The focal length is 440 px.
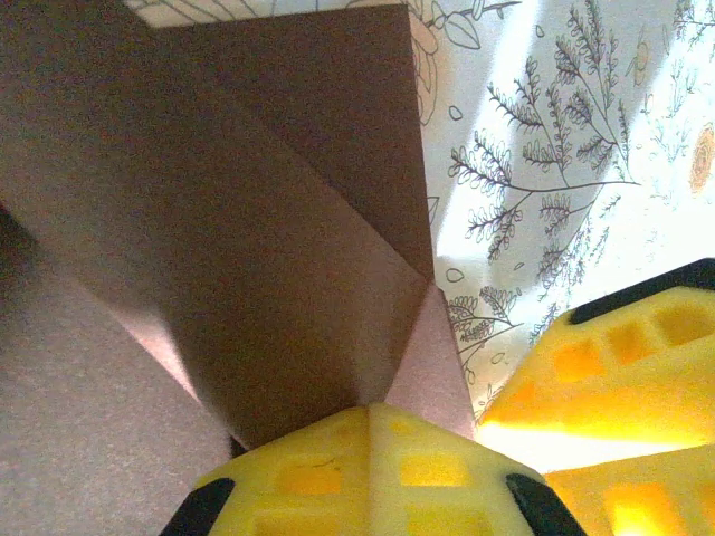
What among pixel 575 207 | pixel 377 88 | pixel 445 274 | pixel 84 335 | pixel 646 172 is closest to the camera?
pixel 84 335

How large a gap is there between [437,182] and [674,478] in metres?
0.07

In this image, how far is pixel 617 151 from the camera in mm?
152

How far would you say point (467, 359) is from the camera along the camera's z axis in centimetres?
11.6

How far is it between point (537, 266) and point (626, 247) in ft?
0.23

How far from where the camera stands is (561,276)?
0.14 metres

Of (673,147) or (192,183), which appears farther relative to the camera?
(673,147)

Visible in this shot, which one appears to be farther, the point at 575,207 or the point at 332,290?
the point at 575,207

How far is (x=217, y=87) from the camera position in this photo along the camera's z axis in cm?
6.0

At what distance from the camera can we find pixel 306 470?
7.0 centimetres

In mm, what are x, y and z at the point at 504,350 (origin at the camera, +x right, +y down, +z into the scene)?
(42, 24, 128)

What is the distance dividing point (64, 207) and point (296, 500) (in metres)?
0.05

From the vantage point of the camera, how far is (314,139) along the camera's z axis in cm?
7.2

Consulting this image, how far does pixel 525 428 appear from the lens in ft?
0.33

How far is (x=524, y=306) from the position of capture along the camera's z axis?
13.1 cm

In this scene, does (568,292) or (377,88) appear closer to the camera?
(377,88)

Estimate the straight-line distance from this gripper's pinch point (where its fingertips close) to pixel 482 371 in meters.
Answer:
0.04

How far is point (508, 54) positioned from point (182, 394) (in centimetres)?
10.0

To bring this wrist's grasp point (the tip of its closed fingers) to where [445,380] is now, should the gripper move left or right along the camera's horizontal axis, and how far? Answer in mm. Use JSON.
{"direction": "right", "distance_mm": 19}

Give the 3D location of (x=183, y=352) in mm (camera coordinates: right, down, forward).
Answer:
(-26, 12, 63)

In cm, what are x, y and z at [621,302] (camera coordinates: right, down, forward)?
(6.4, 0.8, 10.7)

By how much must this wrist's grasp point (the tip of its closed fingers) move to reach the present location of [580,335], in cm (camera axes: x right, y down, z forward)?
(5.2, -1.8, 1.2)

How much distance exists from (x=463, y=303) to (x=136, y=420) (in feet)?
0.25

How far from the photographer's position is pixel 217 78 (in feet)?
0.20

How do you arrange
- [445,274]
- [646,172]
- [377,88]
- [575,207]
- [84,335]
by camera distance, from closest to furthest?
1. [84,335]
2. [377,88]
3. [445,274]
4. [575,207]
5. [646,172]

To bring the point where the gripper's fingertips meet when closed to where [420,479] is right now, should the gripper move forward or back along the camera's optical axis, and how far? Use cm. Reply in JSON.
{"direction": "back", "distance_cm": 2.1}

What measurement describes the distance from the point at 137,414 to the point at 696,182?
0.887ft
